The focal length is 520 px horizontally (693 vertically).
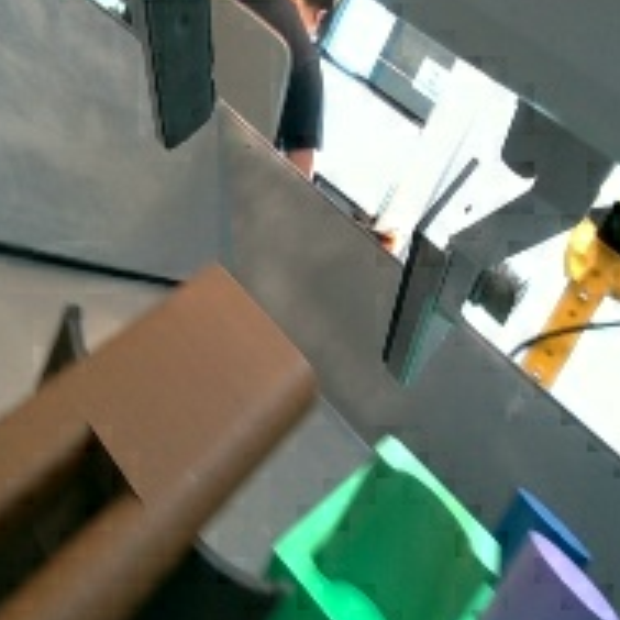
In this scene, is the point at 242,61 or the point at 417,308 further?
the point at 242,61

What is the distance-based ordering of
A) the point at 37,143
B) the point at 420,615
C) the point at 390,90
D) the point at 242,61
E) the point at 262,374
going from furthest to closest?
the point at 390,90, the point at 242,61, the point at 37,143, the point at 420,615, the point at 262,374

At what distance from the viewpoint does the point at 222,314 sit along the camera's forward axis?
20.1cm

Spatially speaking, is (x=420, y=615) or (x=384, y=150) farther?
(x=384, y=150)

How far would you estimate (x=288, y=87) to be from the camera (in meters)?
1.495

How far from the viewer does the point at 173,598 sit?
0.174 meters

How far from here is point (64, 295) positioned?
0.376 m

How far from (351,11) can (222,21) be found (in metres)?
2.560

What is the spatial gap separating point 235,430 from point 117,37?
0.446 meters

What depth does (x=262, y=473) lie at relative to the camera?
379 mm

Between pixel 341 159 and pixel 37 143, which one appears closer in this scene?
pixel 37 143

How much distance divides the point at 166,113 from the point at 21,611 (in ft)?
0.371

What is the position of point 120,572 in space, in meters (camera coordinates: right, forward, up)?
(-0.055, 0.143, -0.057)

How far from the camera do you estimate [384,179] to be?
3660 mm

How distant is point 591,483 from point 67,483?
0.511 m

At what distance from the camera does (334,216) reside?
2.081 ft

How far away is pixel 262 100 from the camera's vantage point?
142.4cm

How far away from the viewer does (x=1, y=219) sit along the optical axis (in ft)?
1.163

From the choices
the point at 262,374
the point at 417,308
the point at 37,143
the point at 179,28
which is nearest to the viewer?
the point at 417,308

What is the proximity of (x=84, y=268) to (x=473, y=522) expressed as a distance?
346mm

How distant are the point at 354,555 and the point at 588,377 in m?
3.018

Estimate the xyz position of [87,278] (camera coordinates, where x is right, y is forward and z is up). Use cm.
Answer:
(-18.9, 42.2, 2.0)

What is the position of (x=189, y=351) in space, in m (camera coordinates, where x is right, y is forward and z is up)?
(-0.045, 0.188, -0.011)
